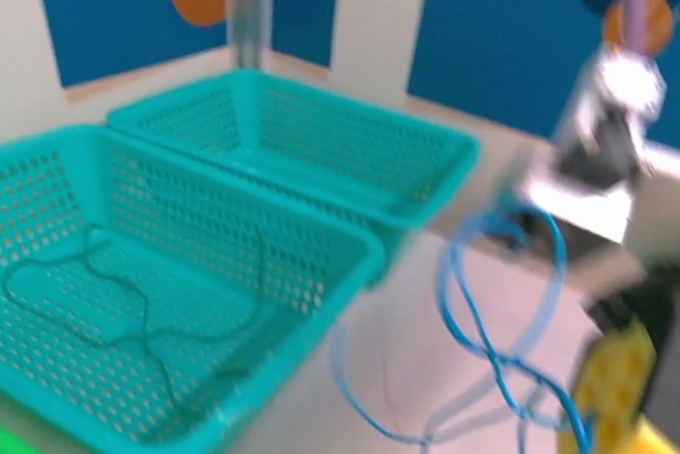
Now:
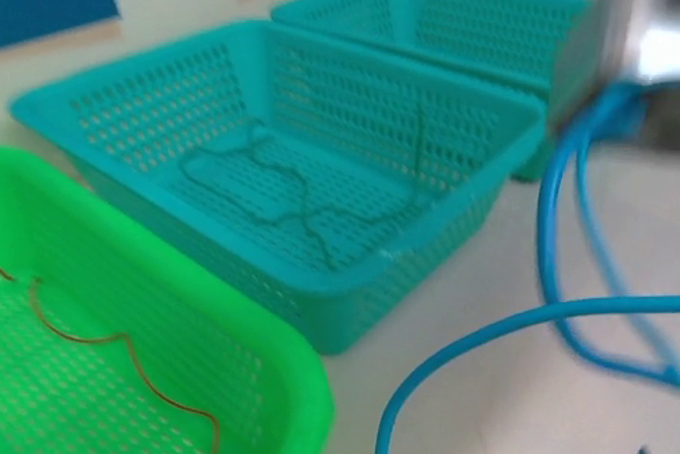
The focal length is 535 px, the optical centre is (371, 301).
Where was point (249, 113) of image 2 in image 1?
[84, 218]
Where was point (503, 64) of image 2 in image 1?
[343, 165]
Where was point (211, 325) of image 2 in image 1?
out of view
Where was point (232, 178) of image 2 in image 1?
[64, 291]
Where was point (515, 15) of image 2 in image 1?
[352, 123]
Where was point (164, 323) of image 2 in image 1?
out of view
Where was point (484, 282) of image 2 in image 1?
[327, 399]
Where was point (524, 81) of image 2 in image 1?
[356, 210]
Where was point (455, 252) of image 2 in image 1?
[300, 368]
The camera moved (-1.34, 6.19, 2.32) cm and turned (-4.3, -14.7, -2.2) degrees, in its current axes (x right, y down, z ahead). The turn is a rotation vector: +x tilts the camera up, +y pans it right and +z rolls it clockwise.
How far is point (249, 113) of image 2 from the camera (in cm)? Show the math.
Same point in image 1: (84, 218)
Lens distortion: small
Without the rotation = (84, 218) rotated by (4.3, 14.7, 2.2) degrees = (243, 178)
Disparity in y = 178 − 113 = 65 px
Pixels from centre = 178 − 301 = -123 px
Depth = (focal length × move down − pixels from centre × move ahead) / disparity = (535 × 6.19 − (-123) × 2.32) / 65 = (3311.65 − (-285.36)) / 65 = 3597.01 / 65 = 55.3 cm
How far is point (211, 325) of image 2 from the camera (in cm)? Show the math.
Same point in image 1: out of view, so can't triangulate
Depth ≈ 26.7 cm
